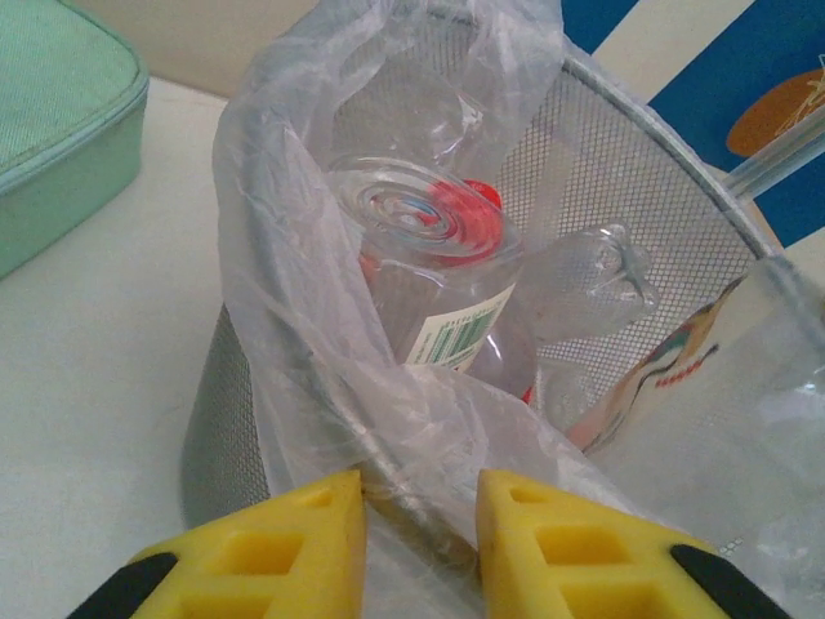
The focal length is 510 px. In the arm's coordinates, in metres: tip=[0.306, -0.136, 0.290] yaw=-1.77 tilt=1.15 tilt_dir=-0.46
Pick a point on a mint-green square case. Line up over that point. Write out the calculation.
Mint-green square case: pixel (75, 84)
Going straight down, the gripper lands at: (421, 497)
Error right in the image: about -0.153 m
Error up in the image: about 0.282 m
Image right, in the arm's axes = (cos(yaw), sin(yaw)) = (cos(-1.77), sin(-1.77)) = (-0.198, -0.980)
Image up, in the arm's axes = (-sin(yaw), cos(yaw)) = (0.980, -0.198)
Move = error right * image right + error up * image up = -0.153 * (-0.198, -0.980) + 0.282 * (0.980, -0.198) = (0.307, 0.094) m
Target = tip + move = (0.306, -0.136) + (0.307, 0.094) = (0.613, -0.042) m
Distance to move = sqrt(0.307^2 + 0.094^2) = 0.321 m
Lined up before the move (within 0.02 m)? 0.321 >= 0.02, so no
